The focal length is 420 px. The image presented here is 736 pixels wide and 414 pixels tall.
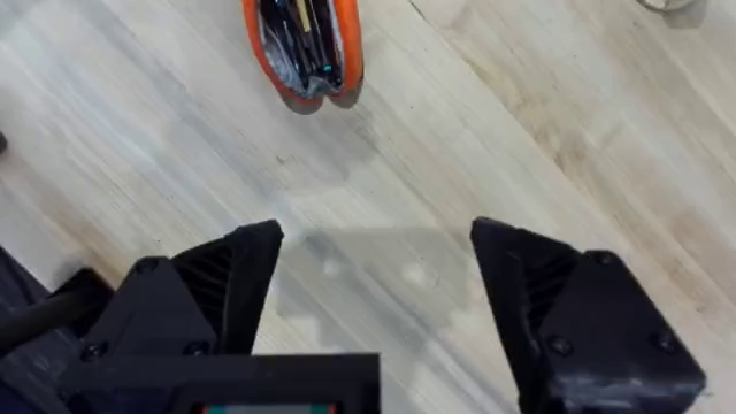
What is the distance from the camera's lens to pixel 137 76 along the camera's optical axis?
0.402 metres

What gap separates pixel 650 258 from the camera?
0.465 metres

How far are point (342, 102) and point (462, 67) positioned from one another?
13.3cm

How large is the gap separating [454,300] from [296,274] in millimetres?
166

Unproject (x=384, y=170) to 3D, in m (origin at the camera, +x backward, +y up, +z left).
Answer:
(-0.430, 0.031, -0.012)

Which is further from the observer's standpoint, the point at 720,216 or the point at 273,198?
the point at 720,216

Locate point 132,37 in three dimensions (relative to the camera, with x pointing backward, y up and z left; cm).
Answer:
(-40.1, 15.7, 22.9)

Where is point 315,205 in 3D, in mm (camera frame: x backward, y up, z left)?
(-422, -4, 57)

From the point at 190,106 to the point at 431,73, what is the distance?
243 mm

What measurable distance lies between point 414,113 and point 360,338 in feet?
0.778

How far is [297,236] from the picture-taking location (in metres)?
0.419

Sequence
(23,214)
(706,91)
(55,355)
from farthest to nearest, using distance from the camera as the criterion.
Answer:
(55,355) → (706,91) → (23,214)

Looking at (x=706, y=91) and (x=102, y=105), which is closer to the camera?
(x=102, y=105)

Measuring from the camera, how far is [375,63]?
42.9 cm

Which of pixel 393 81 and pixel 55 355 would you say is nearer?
pixel 393 81

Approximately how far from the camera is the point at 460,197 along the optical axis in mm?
439

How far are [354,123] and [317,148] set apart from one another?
1.78 inches

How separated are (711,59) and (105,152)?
650mm

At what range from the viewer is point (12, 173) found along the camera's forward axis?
38.8 centimetres

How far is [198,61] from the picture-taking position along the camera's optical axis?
1.340 ft

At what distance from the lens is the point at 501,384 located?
444 millimetres

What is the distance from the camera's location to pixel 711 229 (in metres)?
0.475

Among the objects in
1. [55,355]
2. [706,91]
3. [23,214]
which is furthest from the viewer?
[55,355]
